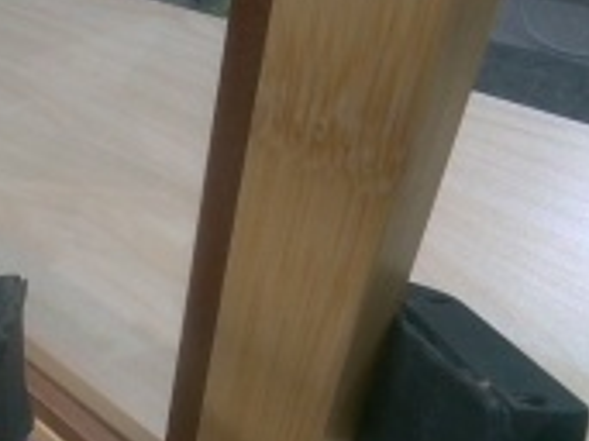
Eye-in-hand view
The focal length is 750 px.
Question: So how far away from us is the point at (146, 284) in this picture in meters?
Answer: 0.113m.

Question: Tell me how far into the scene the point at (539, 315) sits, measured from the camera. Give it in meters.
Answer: 0.270m.

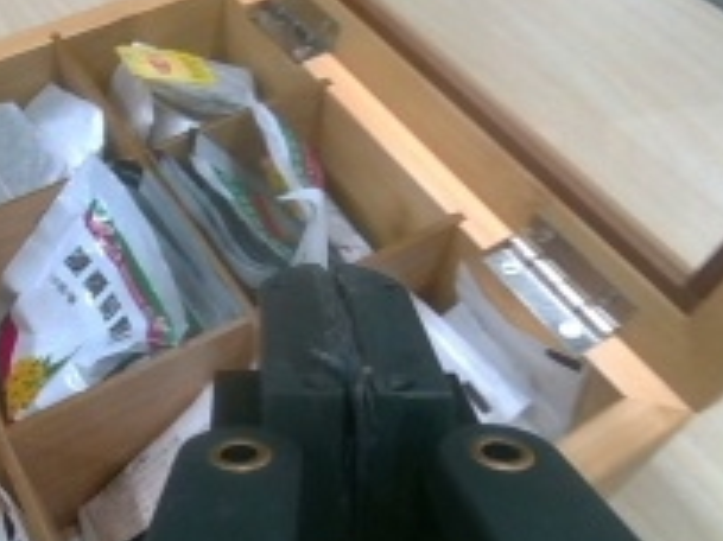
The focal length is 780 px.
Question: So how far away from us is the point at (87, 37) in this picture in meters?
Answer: 0.268m.

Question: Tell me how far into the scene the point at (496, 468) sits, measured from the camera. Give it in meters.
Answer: 0.073m.

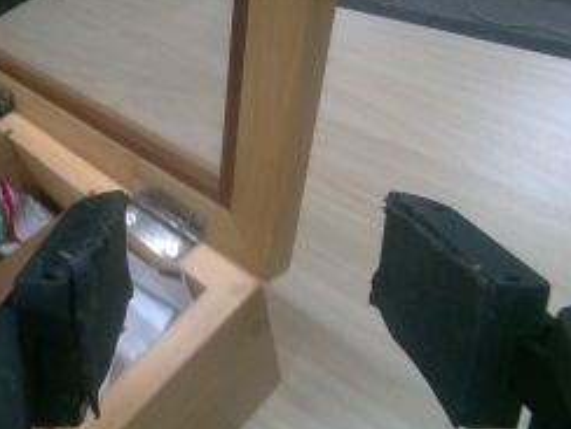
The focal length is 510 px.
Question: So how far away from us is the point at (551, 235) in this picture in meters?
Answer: 0.257m.

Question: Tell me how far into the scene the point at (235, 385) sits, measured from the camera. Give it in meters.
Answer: 0.181m.

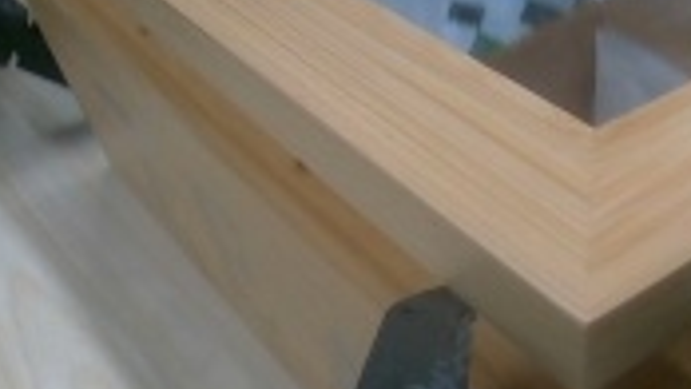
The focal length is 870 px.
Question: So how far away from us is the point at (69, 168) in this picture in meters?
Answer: 0.309m.

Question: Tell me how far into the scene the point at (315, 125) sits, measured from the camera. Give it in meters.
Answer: 0.113m.

